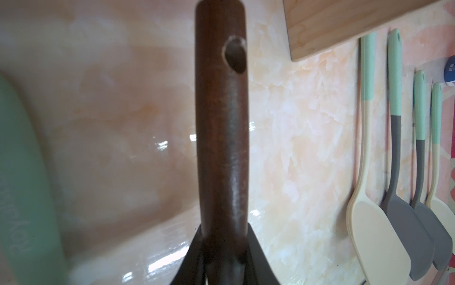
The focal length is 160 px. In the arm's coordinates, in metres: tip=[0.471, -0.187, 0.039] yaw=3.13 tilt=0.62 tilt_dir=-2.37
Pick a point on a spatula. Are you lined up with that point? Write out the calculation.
Spatula: at (383, 256)
Where the gripper would land, going straight down: (210, 212)
Error right in the picture ≈ 0.201 m
Error up in the picture ≈ -0.082 m
Picture right, in the arm's axes = (cos(yaw), sin(yaw)) = (cos(3.13), sin(3.13)) = (-1.000, 0.012)
Picture up, in the arm's axes = (-sin(yaw), cos(yaw)) = (-0.012, -1.000)
Move = error right * picture right + error up * picture up = 0.201 * (-1.000, 0.012) + (-0.082) * (-0.012, -1.000) = (-0.200, 0.084) m
Goal = tip + move = (0.471, -0.187) + (-0.200, 0.084) = (0.271, -0.103) m
Length of the move = sqrt((-0.200)^2 + 0.084^2) = 0.217 m
Lined up (within 0.02 m)? 0.217 >= 0.02, so no
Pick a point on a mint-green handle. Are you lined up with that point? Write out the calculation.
Mint-green handle: at (394, 49)
Where the gripper would land, going straight down: (210, 212)
Error right in the picture ≈ 0.267 m
Error up in the picture ≈ 0.158 m
Picture right, in the arm's axes = (cos(yaw), sin(yaw)) = (cos(3.13), sin(3.13)) = (-1.000, 0.012)
Picture up, in the arm's axes = (-sin(yaw), cos(yaw)) = (-0.012, -1.000)
Move = error right * picture right + error up * picture up = 0.267 * (-1.000, 0.012) + 0.158 * (-0.012, -1.000) = (-0.269, -0.155) m
Goal = tip + move = (0.471, -0.187) + (-0.269, -0.155) = (0.202, -0.342) m
Length of the move = sqrt((-0.269)^2 + (-0.155)^2) = 0.310 m
Lined up (within 0.02 m)? 0.310 >= 0.02, so no
